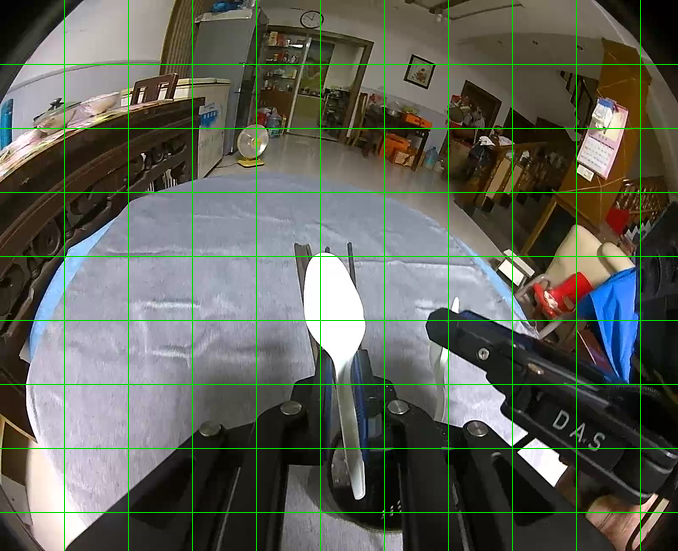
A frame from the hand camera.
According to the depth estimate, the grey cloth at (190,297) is 35.8 centimetres from the camera.
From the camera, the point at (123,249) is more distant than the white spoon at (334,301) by 22.7 centimetres.
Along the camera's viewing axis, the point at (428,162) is 435.2 centimetres out.
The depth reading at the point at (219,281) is 39.4 centimetres.
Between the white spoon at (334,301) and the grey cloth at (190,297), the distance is 30.0 centimetres.
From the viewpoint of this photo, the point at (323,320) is 15.7 centimetres away.
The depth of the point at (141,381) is 24.6 centimetres.
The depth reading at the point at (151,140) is 52.7 centimetres.
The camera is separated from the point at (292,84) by 336.0 centimetres.
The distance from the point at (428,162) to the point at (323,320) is 522.6 centimetres.
